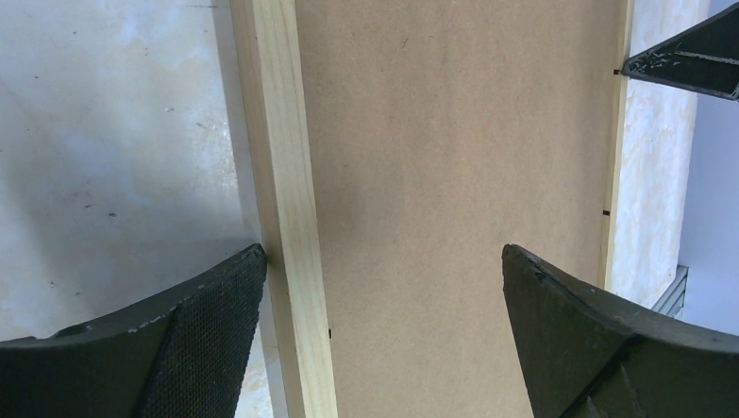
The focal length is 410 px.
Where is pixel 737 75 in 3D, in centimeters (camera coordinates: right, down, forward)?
(25.8, -9.3, 27.2)

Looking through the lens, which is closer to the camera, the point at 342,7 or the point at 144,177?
the point at 144,177

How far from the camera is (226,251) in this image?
0.146m

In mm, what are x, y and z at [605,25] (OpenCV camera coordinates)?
(184, -144, 307)

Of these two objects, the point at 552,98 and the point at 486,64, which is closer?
the point at 486,64

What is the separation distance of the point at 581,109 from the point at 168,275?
0.300m

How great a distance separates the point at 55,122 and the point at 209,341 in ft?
0.234

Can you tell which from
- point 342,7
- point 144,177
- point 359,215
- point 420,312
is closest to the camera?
point 144,177

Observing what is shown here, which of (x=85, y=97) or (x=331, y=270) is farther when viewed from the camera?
(x=331, y=270)

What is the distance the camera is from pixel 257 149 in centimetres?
14.1

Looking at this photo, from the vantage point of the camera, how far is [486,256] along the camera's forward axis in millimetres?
246

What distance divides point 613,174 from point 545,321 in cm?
31.5

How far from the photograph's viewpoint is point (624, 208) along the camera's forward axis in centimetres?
42.6

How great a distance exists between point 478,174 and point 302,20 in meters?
0.129

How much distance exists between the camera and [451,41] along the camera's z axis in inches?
7.61

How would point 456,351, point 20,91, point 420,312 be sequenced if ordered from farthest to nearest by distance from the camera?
1. point 456,351
2. point 420,312
3. point 20,91

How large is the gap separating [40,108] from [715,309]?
0.914 m

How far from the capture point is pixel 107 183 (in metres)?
0.119

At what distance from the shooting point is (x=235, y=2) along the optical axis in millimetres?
131

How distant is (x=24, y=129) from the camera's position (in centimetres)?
10.6

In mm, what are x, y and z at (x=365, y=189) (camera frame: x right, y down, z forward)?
(-1, -8, 174)

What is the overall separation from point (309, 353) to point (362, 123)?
94 millimetres

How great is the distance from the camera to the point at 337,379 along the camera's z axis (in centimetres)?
18.0
